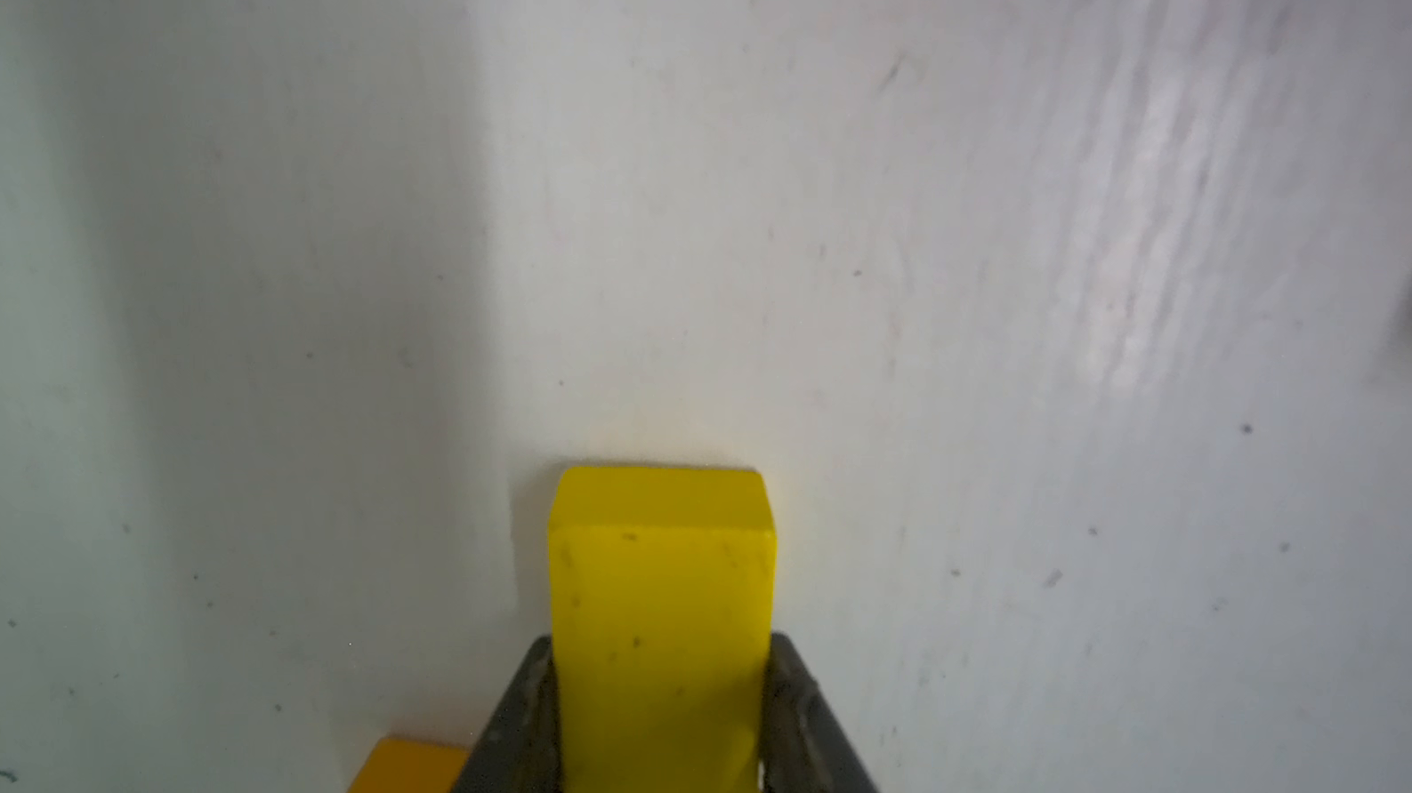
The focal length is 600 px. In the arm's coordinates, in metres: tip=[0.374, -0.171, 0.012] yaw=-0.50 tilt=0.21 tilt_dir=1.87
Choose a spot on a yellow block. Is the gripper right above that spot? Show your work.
Yellow block: at (657, 584)
Where the gripper would land: (666, 664)
Offset right in the picture ≈ 0.000 m
Offset up in the picture ≈ 0.023 m
Picture right, in the arm's axes = (cos(yaw), sin(yaw)) = (cos(-0.50), sin(-0.50)) = (0.878, -0.479)
Picture up, in the arm's axes = (-sin(yaw), cos(yaw)) = (0.479, 0.878)
Move = offset right × picture right + offset up × picture up = 0.000 × (0.878, -0.479) + 0.023 × (0.479, 0.878) = (0.011, 0.020) m
New position = tip + move = (0.374, -0.171) + (0.011, 0.020) = (0.385, -0.151) m
Length of the move = √(0.011² + 0.020²) = 0.023 m
Lined up (within 0.02 m)? 0.023 ≥ 0.02, so no
